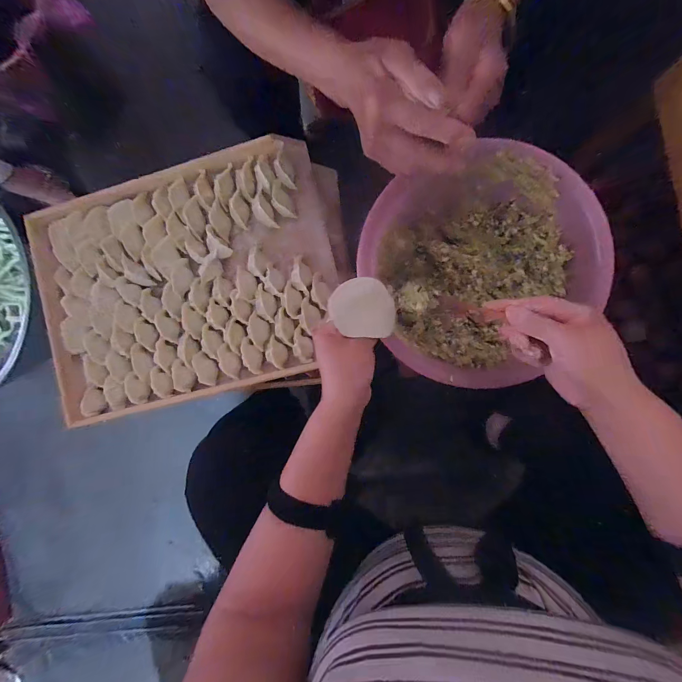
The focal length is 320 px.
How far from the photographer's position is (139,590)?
4.338ft

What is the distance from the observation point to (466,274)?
45.0 cm

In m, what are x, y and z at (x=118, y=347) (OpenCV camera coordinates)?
(-0.320, 0.009, 0.460)

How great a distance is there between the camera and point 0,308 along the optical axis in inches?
34.60

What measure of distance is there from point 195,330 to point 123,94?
0.751 metres

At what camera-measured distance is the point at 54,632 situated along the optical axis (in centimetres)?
105.2

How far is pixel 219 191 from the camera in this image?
45.7cm

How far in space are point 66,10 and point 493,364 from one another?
1.071m

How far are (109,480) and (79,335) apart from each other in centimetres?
105.6

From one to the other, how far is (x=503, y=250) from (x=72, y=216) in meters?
0.641

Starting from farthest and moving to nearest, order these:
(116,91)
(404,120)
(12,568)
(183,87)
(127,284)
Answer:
(12,568) → (183,87) → (116,91) → (127,284) → (404,120)

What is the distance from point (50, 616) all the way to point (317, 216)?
155.2 centimetres

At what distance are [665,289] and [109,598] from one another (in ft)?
6.332

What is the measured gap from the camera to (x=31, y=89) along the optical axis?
694mm

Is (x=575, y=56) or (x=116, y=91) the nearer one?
(x=575, y=56)

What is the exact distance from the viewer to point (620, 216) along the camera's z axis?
587 millimetres

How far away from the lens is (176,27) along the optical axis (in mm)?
795

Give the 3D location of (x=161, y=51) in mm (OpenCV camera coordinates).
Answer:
(-448, -721, 797)

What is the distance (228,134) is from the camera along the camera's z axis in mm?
972

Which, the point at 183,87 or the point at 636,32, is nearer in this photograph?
the point at 636,32

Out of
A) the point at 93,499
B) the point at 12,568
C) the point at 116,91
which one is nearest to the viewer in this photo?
the point at 116,91

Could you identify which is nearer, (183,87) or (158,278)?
(158,278)

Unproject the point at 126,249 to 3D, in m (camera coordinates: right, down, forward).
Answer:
(-0.314, -0.134, 0.467)
